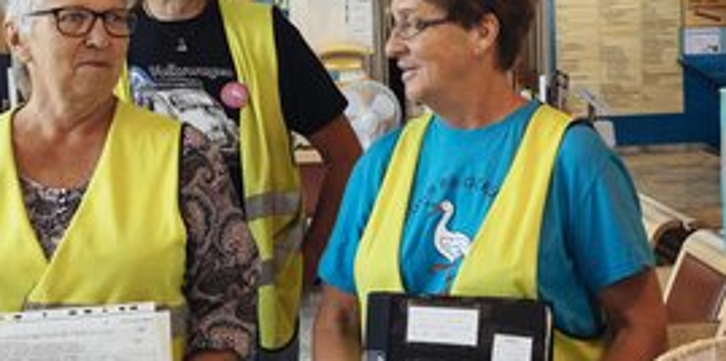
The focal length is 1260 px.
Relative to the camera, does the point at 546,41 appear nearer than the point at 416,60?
No

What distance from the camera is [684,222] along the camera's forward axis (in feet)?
13.8

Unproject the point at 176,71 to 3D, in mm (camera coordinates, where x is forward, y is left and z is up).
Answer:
(2357, 337, 200)

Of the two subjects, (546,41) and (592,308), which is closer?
(592,308)

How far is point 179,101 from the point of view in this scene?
2338mm

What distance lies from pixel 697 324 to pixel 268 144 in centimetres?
131

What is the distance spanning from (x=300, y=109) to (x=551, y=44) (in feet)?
40.7

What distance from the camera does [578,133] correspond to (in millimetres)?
1708

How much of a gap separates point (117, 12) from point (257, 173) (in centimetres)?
66

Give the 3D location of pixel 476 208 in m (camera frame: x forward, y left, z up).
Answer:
(1.69, -0.15, -0.04)

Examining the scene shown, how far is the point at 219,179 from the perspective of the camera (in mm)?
1809

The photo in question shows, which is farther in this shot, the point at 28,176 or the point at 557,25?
the point at 557,25

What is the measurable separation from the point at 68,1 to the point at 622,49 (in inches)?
533

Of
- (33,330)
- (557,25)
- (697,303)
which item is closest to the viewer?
(33,330)

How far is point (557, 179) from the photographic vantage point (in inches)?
65.7

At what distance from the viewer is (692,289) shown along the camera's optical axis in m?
3.33

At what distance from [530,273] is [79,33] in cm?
67

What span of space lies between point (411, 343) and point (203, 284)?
32 cm

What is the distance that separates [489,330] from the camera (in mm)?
1610

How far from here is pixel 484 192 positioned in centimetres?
169

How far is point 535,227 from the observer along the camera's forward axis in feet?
5.40

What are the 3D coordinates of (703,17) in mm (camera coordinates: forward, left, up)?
(14658, -4015, 1932)

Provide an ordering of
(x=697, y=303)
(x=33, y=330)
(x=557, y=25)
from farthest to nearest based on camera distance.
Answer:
(x=557, y=25), (x=697, y=303), (x=33, y=330)
